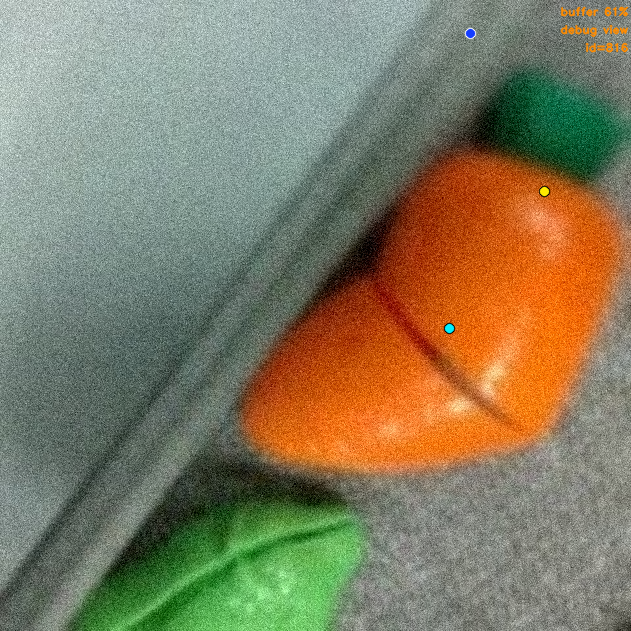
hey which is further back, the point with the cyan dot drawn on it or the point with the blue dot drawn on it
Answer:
point with the cyan dot drawn on it
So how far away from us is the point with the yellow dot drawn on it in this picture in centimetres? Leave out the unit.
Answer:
10.9
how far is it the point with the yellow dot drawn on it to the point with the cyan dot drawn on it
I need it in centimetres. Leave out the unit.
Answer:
2.3
